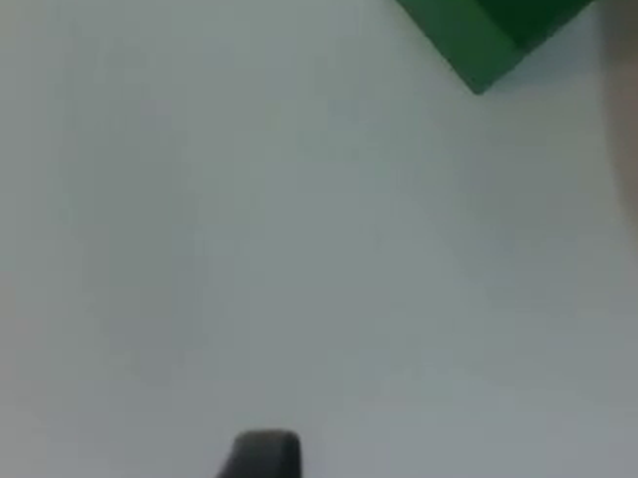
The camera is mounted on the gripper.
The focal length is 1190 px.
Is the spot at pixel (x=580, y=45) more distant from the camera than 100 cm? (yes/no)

no

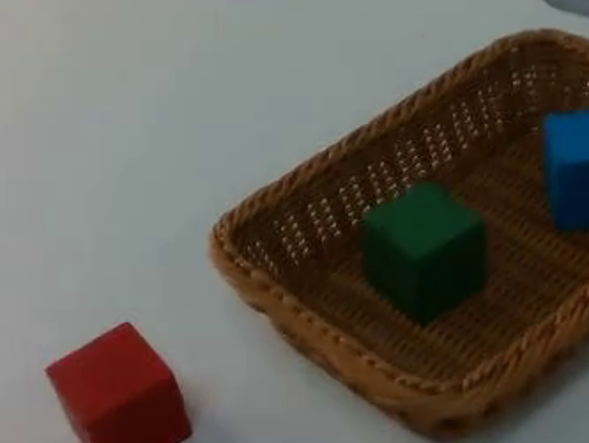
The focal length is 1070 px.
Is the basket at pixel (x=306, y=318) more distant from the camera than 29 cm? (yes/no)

yes

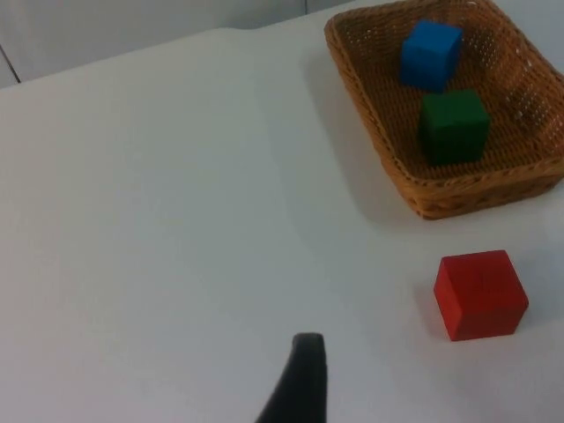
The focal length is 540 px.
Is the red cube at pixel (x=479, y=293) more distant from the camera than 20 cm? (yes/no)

yes

